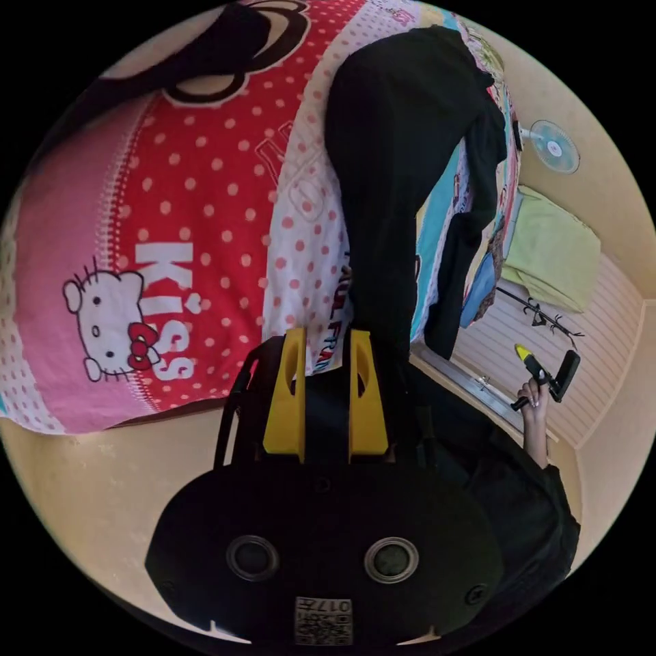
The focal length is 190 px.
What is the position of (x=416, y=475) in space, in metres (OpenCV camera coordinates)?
(0.026, 0.045, 0.047)

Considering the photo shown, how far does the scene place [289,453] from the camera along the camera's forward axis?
0.195ft

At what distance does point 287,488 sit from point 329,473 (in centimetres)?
1.3

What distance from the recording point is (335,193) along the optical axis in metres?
0.137

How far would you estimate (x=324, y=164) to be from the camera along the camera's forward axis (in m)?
0.116

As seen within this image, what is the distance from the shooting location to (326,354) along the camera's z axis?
23.9cm

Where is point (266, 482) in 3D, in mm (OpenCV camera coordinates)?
(-20, 45, 45)

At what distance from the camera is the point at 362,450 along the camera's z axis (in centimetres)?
6.1

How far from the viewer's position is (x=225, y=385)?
0.556ft

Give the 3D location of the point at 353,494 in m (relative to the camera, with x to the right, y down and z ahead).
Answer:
(0.006, 0.046, 0.043)

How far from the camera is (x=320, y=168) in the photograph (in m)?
0.117

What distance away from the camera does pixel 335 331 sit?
227mm

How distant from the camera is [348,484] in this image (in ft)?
0.150
